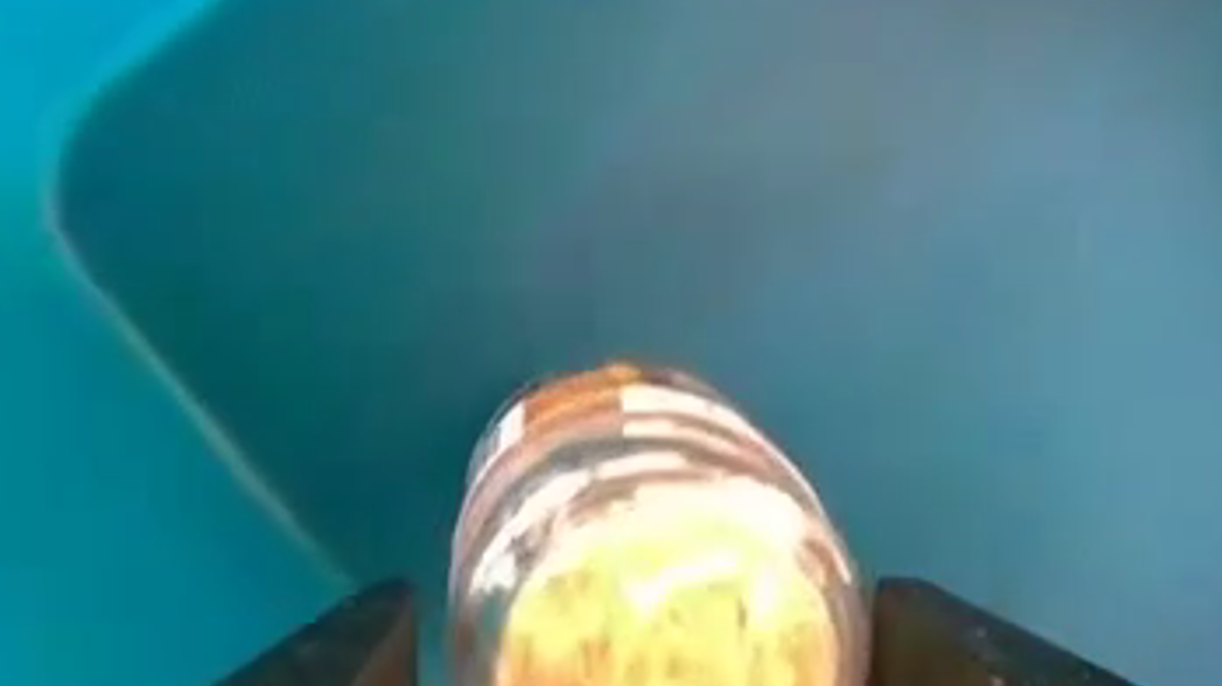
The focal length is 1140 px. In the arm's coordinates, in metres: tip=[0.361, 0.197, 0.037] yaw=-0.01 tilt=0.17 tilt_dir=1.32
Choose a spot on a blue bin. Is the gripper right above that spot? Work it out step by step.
Blue bin: at (131, 127)
Where the gripper would land: (653, 621)
Gap right in the image ≈ -0.060 m
Gap up in the image ≈ 0.049 m
Image right, in the arm's axes = (cos(yaw), sin(yaw)) = (cos(-0.01), sin(-0.01)) = (1.000, -0.010)
Image up, in the arm's axes = (-sin(yaw), cos(yaw)) = (0.010, 1.000)
Move = gap right × image right + gap up × image up = -0.060 × (1.000, -0.010) + 0.049 × (0.010, 1.000) = (-0.060, 0.050) m
New position = tip + move = (0.361, 0.197) + (-0.060, 0.050) = (0.301, 0.247) m
Distance to move = √((-0.060)² + 0.050²) = 0.078 m
Lined up (within 0.02 m)? 0.078 ≥ 0.02, so no
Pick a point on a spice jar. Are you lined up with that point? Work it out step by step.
Spice jar: at (660, 610)
Where the gripper would land: (653, 621)
Gap right in the image ≈ -0.001 m
Gap up in the image ≈ 0.007 m
Image right, in the arm's axes = (cos(yaw), sin(yaw)) = (cos(-0.01), sin(-0.01)) = (1.000, -0.010)
Image up, in the arm's axes = (-sin(yaw), cos(yaw)) = (0.010, 1.000)
Move = gap right × image right + gap up × image up = -0.001 × (1.000, -0.010) + 0.007 × (0.010, 1.000) = (-0.001, 0.007) m
New position = tip + move = (0.361, 0.197) + (-0.001, 0.007) = (0.360, 0.204) m
Distance to move = √((-0.001)² + 0.007²) = 0.007 m
Lined up (within 0.02 m)? 0.007 < 0.02, so yes
